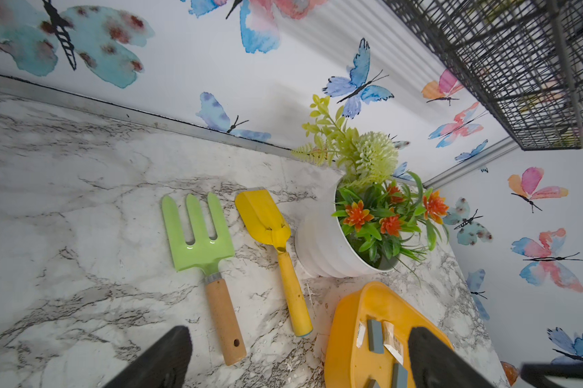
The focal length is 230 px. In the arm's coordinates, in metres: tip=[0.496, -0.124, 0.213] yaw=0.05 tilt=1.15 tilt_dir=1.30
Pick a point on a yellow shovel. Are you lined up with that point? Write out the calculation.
Yellow shovel: at (266, 225)
Where the gripper would land, going straight down: (186, 354)
Error right in the picture ≈ 0.061 m
Error up in the picture ≈ 0.141 m
Picture right, in the arm's axes = (cos(yaw), sin(yaw)) = (cos(0.05), sin(0.05)) = (0.999, 0.050)
Picture up, in the arm's axes = (-sin(yaw), cos(yaw)) = (-0.050, 0.999)
Move = error right × picture right + error up × picture up = 0.061 × (0.999, 0.050) + 0.141 × (-0.050, 0.999) = (0.054, 0.144) m
New position = tip + move = (0.496, -0.124) + (0.054, 0.144) = (0.550, 0.020) m
Distance to move = √(0.054² + 0.144²) = 0.154 m
Lined up (within 0.02 m)? 0.154 ≥ 0.02, so no
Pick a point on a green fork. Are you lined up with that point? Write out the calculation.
Green fork: at (203, 255)
Where the gripper would land, going straight down: (186, 354)
Error right in the picture ≈ -0.006 m (measured in the arm's xy plane; from this camera angle, the point appears right of the landing spot)
Error up in the picture ≈ 0.093 m
Picture right, in the arm's axes = (cos(yaw), sin(yaw)) = (cos(0.05), sin(0.05)) = (0.999, 0.050)
Picture up, in the arm's axes = (-sin(yaw), cos(yaw)) = (-0.050, 0.999)
Move = error right × picture right + error up × picture up = -0.006 × (0.999, 0.050) + 0.093 × (-0.050, 0.999) = (-0.011, 0.093) m
New position = tip + move = (0.496, -0.124) + (-0.011, 0.093) = (0.485, -0.031) m
Distance to move = √((-0.011)² + 0.093²) = 0.094 m
Lined up (within 0.02 m)? 0.094 ≥ 0.02, so no
